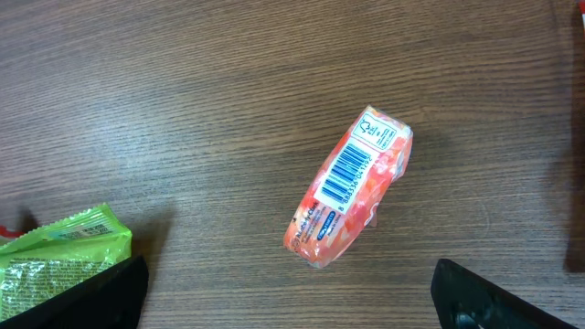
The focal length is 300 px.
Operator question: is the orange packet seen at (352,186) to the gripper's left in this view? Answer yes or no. No.
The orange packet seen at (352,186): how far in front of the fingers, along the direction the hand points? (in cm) 4.0
